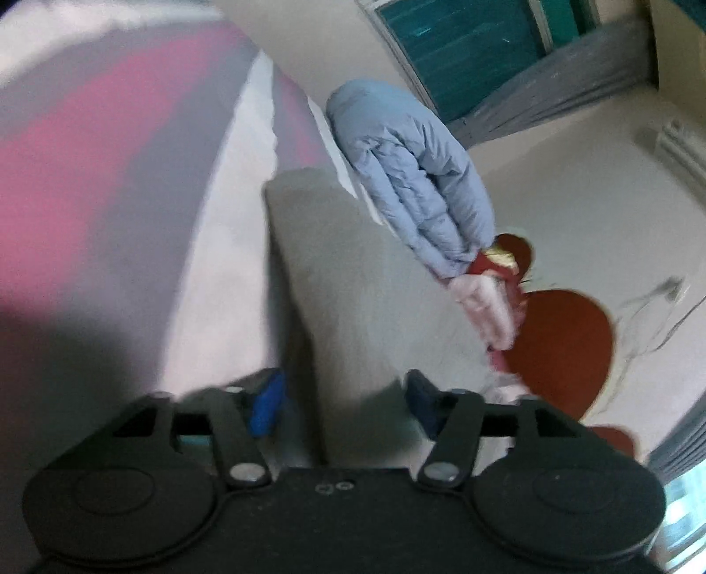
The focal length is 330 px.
The depth of the spot at pixel [159, 67] is 16 cm.
The camera sees the spot at pixel [334, 28] at a depth of 104 cm.
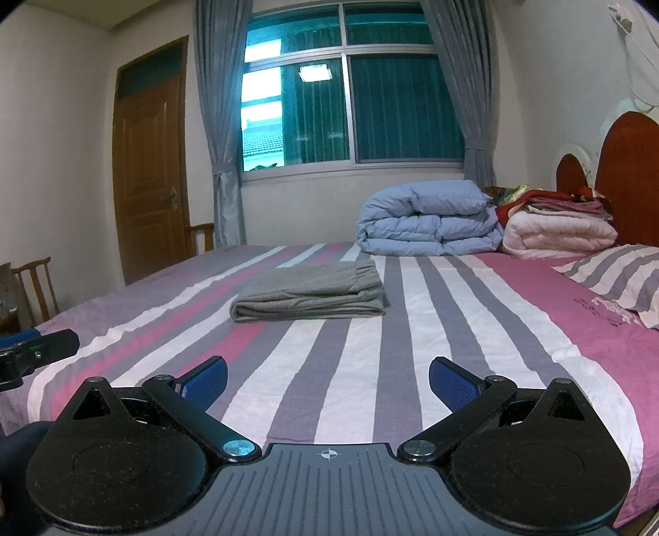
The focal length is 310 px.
The depth of the spot at pixel [411, 422] is 26 cm.
The camera sees the spot at pixel [368, 332] at a depth of 48 cm.
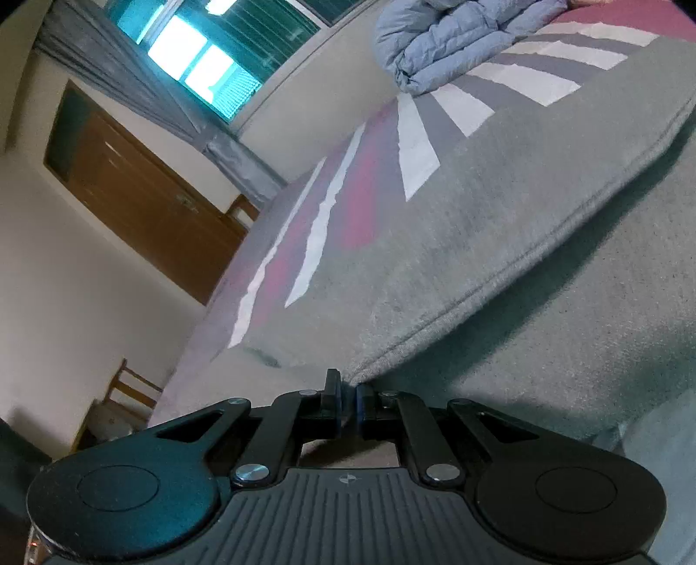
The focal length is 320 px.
The depth of the spot at pixel [133, 177] is 168 cm.
The camera sees the spot at pixel [291, 517] at a depth of 5 cm.
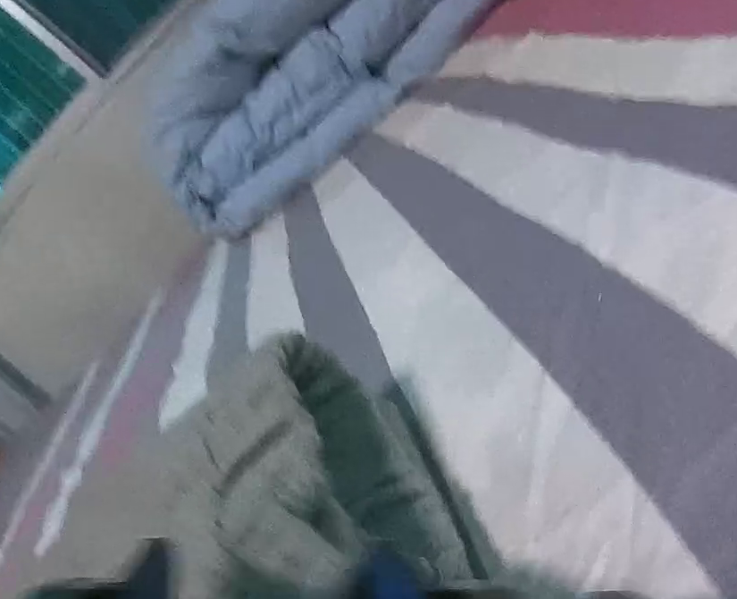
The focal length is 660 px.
The depth of the spot at pixel [470, 423] is 25 cm.
The camera sees the spot at pixel [16, 24] at a depth of 153 cm.
